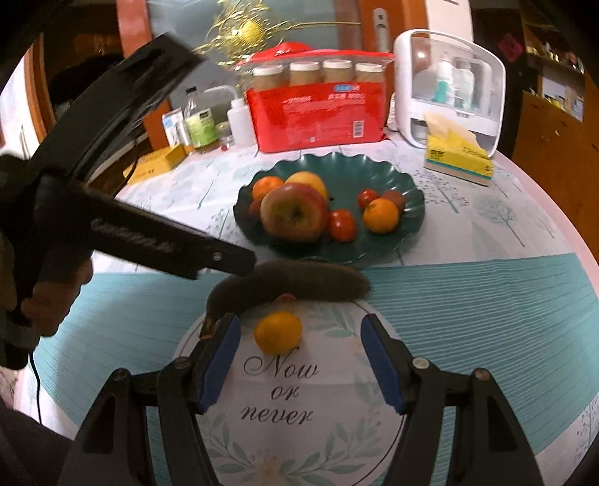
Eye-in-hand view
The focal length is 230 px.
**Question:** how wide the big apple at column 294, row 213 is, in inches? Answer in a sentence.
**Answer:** The real-world width of the big apple at column 294, row 213 is close to 2.5 in.

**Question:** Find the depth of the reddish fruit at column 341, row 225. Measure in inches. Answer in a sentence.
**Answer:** The reddish fruit at column 341, row 225 is at a depth of 8.8 in.

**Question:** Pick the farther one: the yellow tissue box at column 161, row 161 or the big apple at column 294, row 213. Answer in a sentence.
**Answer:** Ranking the yellow tissue box at column 161, row 161 and the big apple at column 294, row 213 by depth, the farther comes out as the yellow tissue box.

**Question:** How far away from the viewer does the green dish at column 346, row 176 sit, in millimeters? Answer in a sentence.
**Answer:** The green dish at column 346, row 176 is at a depth of 331 mm.

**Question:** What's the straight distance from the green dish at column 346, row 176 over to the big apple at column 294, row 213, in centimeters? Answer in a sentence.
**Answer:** The actual distance between the green dish at column 346, row 176 and the big apple at column 294, row 213 is close to 17.1 cm.

